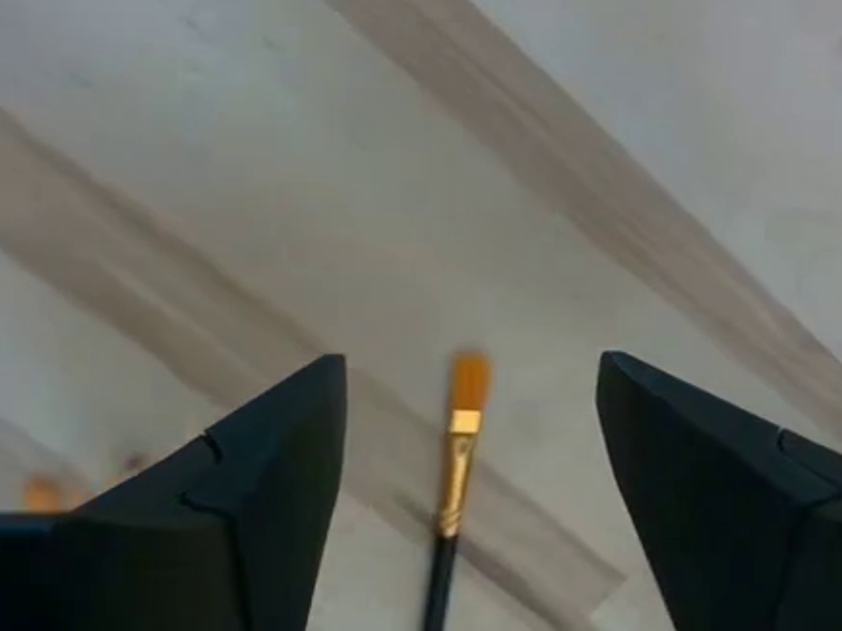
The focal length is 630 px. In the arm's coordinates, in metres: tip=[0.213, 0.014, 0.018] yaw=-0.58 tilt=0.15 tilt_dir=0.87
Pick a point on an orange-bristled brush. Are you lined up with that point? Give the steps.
Orange-bristled brush: pixel (473, 368)
Where the gripper would land: (475, 333)
Offset right in the picture ≈ -0.001 m
Offset up in the picture ≈ -0.008 m
Picture right, in the arm's axes = (cos(yaw), sin(yaw)) = (cos(-0.58), sin(-0.58)) = (0.836, -0.548)
Picture up, in the arm's axes = (-sin(yaw), cos(yaw)) = (0.548, 0.836)
Move = offset right * picture right + offset up * picture up = -0.001 * (0.836, -0.548) + (-0.008) * (0.548, 0.836) = (-0.005, -0.006) m
New position = tip + move = (0.213, 0.014) + (-0.005, -0.006) = (0.208, 0.008) m
Distance to move = sqrt((-0.005)^2 + (-0.006)^2) = 0.008 m
Lined up (within 0.02 m)? 0.008 < 0.02, so yes
